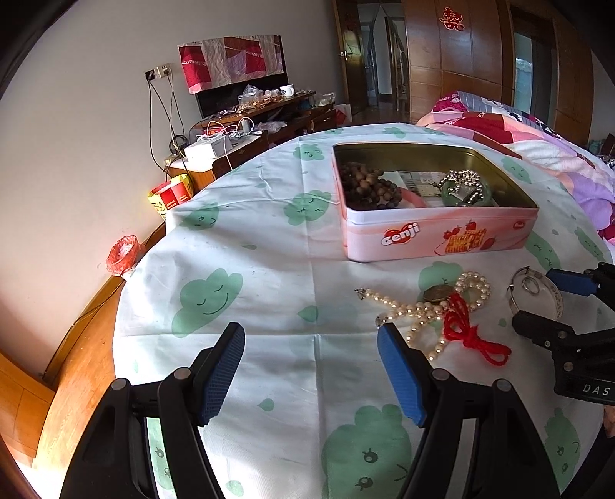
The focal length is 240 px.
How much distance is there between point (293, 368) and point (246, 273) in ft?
0.271

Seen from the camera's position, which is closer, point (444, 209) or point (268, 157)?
point (444, 209)

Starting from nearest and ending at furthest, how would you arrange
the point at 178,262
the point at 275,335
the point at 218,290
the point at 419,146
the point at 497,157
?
1. the point at 275,335
2. the point at 218,290
3. the point at 178,262
4. the point at 419,146
5. the point at 497,157

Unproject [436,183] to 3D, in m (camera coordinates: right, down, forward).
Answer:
(0.156, -0.100, 0.251)

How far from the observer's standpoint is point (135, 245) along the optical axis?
94.8 cm

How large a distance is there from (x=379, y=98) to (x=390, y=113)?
958 mm

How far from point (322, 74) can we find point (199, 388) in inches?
114.86

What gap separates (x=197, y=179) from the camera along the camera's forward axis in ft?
3.663

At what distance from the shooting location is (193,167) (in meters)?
1.058

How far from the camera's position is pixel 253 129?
1.190 meters

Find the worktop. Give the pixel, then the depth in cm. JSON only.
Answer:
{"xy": [269, 277], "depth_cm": 17.1}

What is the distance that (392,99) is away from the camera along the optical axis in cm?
353.9

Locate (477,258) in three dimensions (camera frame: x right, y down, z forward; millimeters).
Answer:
(143, -6, 166)

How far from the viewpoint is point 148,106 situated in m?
0.867

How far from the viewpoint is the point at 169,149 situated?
3.660 ft

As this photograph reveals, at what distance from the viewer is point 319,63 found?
188.7cm

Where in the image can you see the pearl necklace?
[423, 310]

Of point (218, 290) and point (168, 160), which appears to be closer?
point (218, 290)

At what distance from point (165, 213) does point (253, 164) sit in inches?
41.92
